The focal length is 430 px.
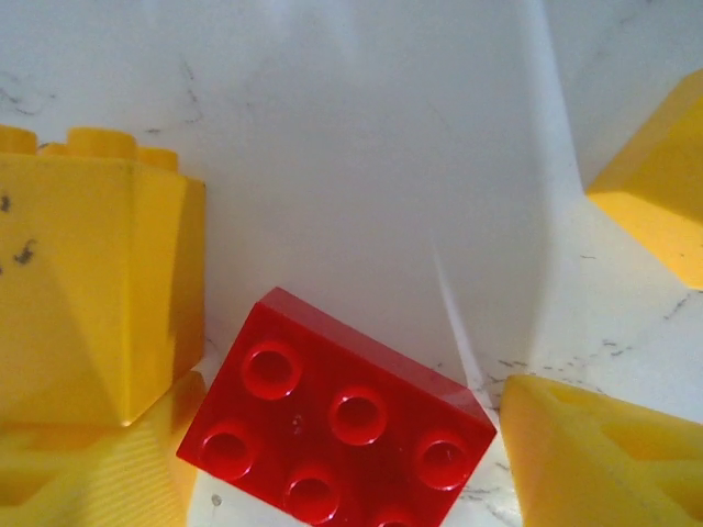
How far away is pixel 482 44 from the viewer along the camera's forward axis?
86 mm

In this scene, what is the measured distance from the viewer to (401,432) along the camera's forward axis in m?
0.075

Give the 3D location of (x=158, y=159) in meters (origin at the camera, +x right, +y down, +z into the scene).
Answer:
(-0.033, -0.018, 0.075)

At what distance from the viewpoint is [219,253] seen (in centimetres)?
9.1

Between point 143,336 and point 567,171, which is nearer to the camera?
point 143,336

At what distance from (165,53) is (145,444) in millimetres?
75

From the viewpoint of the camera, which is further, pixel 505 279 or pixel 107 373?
pixel 505 279

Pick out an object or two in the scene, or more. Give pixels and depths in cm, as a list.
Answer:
- red brick (336,424): 7.3 cm
- yellow brick (99,286): 6.0 cm

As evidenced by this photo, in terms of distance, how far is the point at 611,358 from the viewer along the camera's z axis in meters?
0.092

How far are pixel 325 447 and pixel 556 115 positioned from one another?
79 millimetres

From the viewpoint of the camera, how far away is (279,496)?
77 mm

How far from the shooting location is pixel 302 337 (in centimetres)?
7.5

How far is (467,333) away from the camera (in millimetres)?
92

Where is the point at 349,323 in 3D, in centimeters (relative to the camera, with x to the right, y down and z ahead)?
(0.0, 1.3, 9.2)

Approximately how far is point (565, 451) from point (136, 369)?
67mm

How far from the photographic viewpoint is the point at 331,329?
0.268 ft

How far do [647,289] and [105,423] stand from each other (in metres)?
0.105
